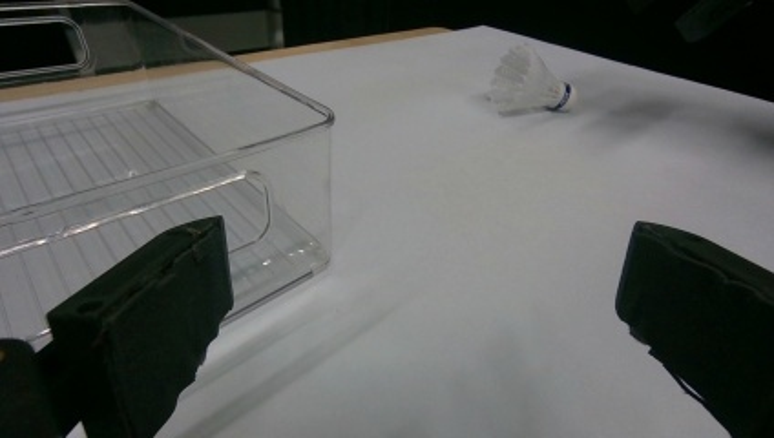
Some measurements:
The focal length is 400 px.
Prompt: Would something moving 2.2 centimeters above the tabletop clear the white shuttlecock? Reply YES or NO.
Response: NO.

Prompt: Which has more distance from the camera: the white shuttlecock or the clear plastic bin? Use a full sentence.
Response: Ranking the clear plastic bin and the white shuttlecock by depth, the farther comes out as the white shuttlecock.

